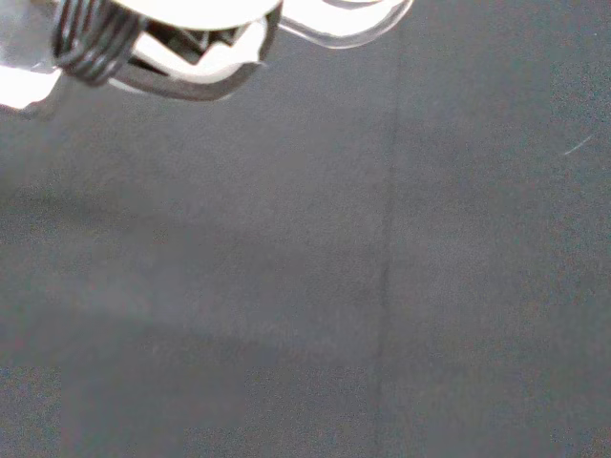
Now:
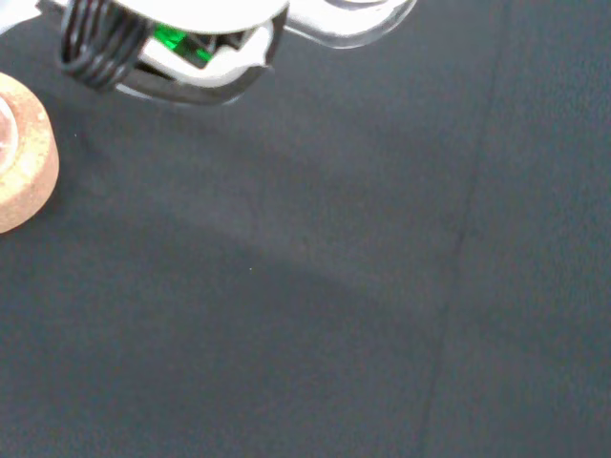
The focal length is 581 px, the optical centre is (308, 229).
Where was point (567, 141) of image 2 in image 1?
[486, 159]
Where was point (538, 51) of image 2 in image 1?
[441, 73]
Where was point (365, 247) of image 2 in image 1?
[280, 314]
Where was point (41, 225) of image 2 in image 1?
out of view
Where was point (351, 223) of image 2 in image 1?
[262, 291]
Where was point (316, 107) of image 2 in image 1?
[210, 175]
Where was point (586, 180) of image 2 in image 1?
[513, 196]
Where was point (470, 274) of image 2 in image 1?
[401, 320]
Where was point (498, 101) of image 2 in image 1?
[406, 132]
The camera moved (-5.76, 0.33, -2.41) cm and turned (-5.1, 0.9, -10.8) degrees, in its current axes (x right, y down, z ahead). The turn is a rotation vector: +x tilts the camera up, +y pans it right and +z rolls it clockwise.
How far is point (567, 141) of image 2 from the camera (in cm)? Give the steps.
In image 1: (486, 159)
Lens distortion: small
Corrected for the turn = (486, 159) rotated by (5.1, -0.9, 10.8) degrees = (493, 141)
Disparity in x = 493 − 567 = -74 px
Pixels from centre = 493 − 308 = 185 px
Depth = (focal length × move right − pixels from centre × move ahead) ÷ disparity = (581 × (-5.76) − 185 × (-2.41)) ÷ (-74) = (-3346.56 − (-445.85)) ÷ (-74) = -2900.71 ÷ (-74) = 39.2 cm
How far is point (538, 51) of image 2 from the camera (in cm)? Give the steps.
In image 1: (441, 73)
Lens distortion: small
Corrected for the turn = (441, 73) rotated by (5.1, -0.9, 10.8) degrees = (467, 45)
Disparity in x = 467 − 538 = -71 px
Pixels from centre = 467 − 308 = 159 px
Depth = (focal length × move right − pixels from centre × move ahead) ÷ disparity = (581 × (-5.76) − 159 × (-2.41)) ÷ (-71) = (-3346.56 − (-383.19)) ÷ (-71) = -2963.37 ÷ (-71) = 41.7 cm
